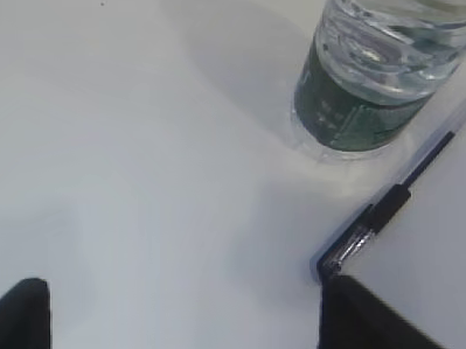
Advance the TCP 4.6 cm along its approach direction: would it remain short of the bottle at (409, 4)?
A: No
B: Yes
B
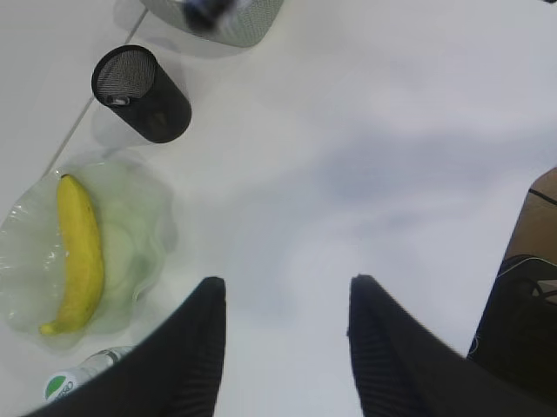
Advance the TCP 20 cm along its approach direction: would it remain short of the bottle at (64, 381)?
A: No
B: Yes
A
